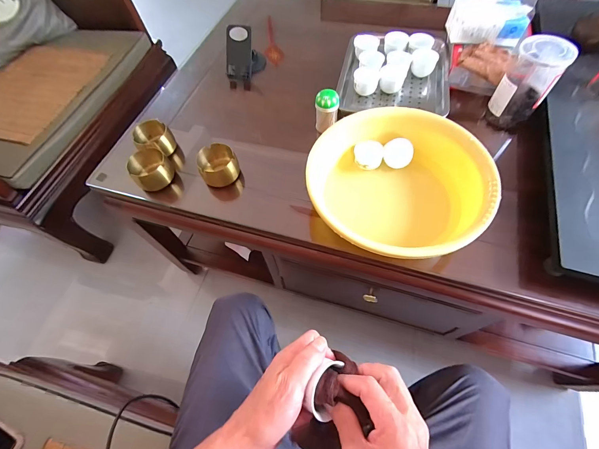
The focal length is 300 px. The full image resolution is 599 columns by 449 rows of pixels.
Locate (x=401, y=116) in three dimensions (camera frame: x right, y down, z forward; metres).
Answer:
(0.185, -0.197, 0.537)

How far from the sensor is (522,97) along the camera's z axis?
59.0 cm

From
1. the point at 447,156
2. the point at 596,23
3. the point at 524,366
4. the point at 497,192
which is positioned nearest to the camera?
the point at 497,192

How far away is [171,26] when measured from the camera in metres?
2.207

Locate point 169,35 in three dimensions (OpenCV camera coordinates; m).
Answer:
(-0.975, -1.417, 2.213)

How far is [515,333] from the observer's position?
0.748m

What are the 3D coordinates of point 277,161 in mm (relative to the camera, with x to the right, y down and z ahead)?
(-62, -179, 843)

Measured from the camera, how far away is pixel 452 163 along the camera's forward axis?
52.0 cm

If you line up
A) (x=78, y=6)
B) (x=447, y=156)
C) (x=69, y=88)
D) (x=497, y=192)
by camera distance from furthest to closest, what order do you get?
(x=78, y=6) → (x=69, y=88) → (x=447, y=156) → (x=497, y=192)

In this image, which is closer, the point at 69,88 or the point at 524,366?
the point at 524,366

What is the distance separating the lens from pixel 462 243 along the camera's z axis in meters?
0.416

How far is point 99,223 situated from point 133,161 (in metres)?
0.674

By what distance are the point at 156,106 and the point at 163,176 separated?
0.856 ft

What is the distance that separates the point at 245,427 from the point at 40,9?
4.630 feet

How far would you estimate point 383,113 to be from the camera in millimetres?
539

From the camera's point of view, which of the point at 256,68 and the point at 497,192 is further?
the point at 256,68

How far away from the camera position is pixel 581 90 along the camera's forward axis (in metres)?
0.585

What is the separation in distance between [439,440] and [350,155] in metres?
0.485

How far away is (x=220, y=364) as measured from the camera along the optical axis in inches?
19.88

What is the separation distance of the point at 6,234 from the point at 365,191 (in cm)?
137.1

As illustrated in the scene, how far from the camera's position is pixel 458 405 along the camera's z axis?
0.472 metres

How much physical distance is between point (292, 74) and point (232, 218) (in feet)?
1.405

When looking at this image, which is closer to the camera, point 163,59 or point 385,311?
point 385,311
